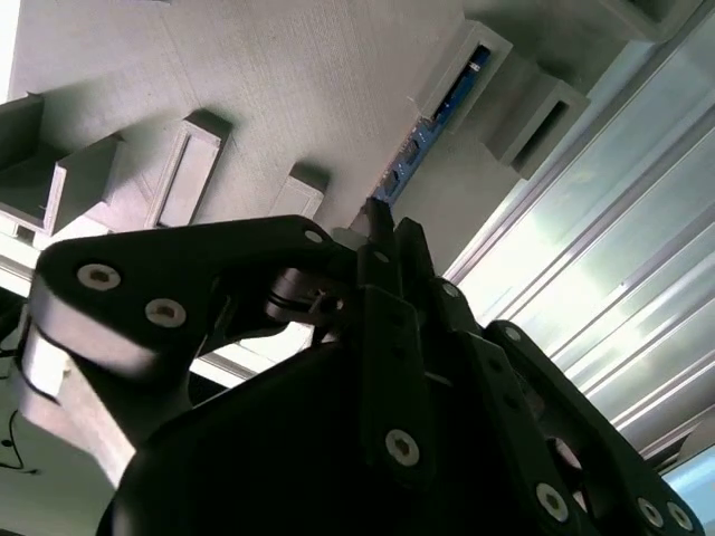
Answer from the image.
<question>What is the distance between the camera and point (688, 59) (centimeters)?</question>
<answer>It's roughly 17.5 centimeters from the lens.</answer>
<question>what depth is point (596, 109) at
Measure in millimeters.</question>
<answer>Around 186 millimeters.</answer>
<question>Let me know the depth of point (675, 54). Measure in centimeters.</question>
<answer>The depth is 17.4 centimeters.</answer>
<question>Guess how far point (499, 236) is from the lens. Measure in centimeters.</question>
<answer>Depth: 21.8 centimeters.</answer>
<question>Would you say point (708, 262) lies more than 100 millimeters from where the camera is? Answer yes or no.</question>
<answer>yes</answer>
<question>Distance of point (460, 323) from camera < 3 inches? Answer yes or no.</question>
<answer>no</answer>
